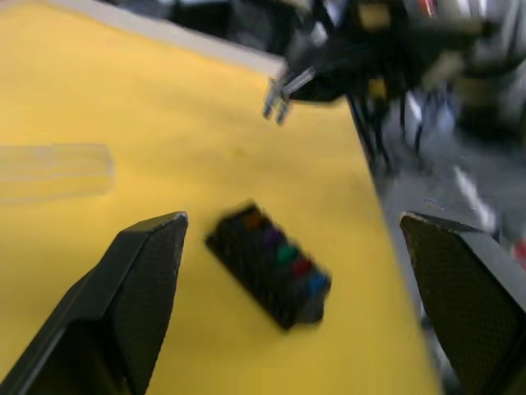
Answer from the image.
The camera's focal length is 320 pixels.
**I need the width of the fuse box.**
2.0 inches

